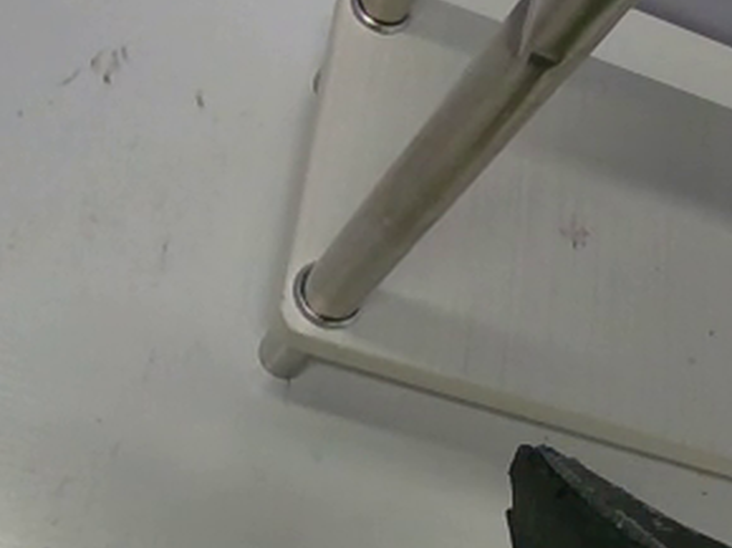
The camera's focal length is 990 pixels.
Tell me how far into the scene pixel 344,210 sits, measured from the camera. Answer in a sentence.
From the lens, pixel 344,210 is about 43.0 centimeters away.
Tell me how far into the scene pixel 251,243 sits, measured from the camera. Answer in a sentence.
From the lens, pixel 251,243 is about 48.2 centimeters away.
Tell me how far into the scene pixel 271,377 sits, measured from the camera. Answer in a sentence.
From the lens, pixel 271,377 is about 45.5 centimeters away.
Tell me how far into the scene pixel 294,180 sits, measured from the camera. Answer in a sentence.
From the lens, pixel 294,180 is about 50.6 centimeters away.
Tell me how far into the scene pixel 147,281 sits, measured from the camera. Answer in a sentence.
From the lens, pixel 147,281 is about 45.3 centimeters away.
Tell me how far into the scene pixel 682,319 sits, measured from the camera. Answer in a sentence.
From the lens, pixel 682,319 is about 47.4 centimeters away.
